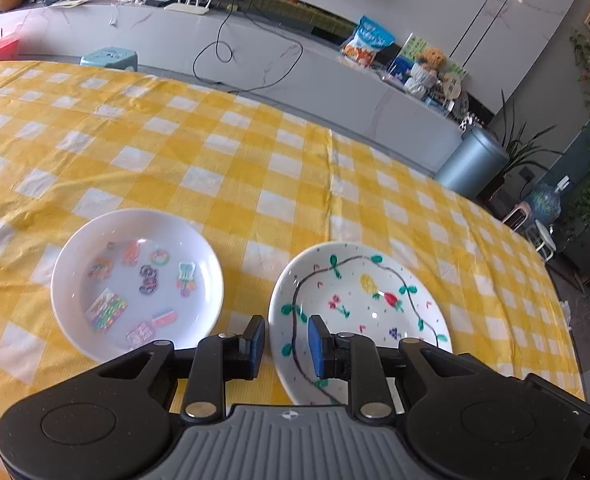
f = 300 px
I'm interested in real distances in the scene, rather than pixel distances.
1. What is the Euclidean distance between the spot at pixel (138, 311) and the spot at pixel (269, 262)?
Roughly 9.0 cm
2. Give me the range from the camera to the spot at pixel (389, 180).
Roughly 33.9 cm
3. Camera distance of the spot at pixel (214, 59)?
Roughly 110.0 cm
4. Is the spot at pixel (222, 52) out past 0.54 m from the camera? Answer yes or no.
Yes
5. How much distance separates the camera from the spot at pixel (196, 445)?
Roughly 4.5 cm
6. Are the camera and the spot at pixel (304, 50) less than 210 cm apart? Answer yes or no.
Yes
